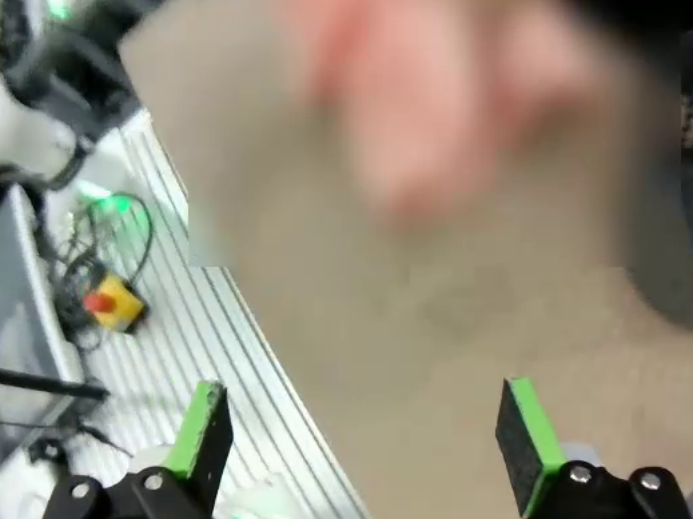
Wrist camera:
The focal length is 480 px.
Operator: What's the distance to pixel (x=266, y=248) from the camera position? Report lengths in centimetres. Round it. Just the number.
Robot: 61
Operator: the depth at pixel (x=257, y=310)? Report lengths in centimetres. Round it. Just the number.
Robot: 59
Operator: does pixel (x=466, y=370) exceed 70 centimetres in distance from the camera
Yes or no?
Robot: no
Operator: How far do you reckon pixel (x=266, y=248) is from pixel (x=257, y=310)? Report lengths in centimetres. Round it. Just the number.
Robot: 8
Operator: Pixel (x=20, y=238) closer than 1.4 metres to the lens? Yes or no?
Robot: yes
